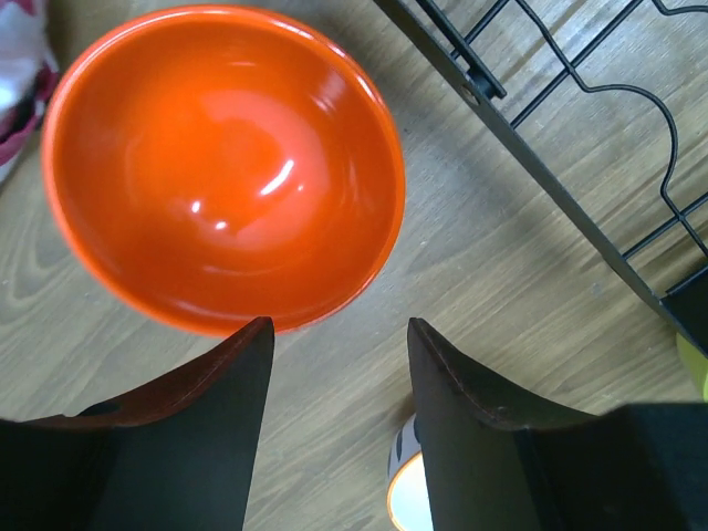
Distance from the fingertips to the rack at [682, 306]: 17 centimetres.
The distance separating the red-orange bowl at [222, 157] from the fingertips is 8 centimetres.
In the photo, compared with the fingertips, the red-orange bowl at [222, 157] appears higher.
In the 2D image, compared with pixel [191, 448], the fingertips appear higher.
